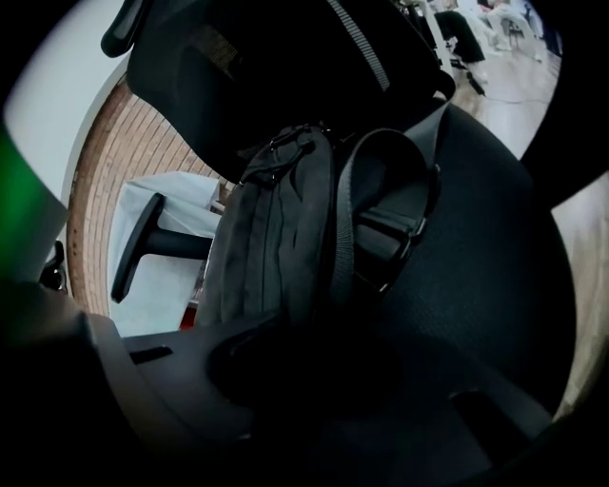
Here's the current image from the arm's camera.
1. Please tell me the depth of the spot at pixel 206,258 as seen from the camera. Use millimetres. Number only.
311
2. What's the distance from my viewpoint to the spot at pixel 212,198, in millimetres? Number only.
662
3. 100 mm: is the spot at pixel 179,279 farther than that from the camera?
Yep
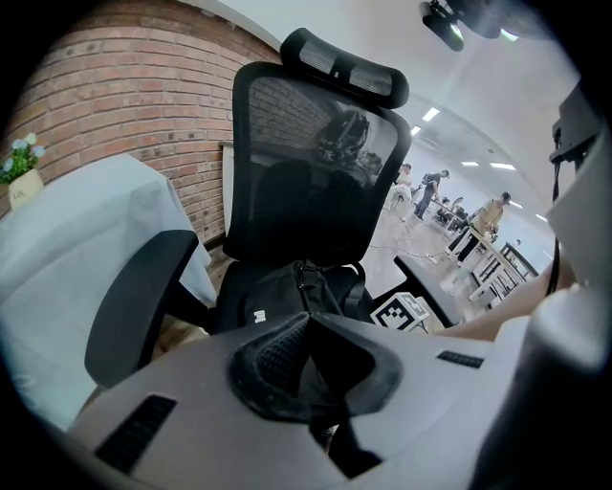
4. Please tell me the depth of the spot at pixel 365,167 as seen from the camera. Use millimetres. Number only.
362
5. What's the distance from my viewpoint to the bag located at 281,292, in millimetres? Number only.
323
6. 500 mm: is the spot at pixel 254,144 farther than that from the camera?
Nope
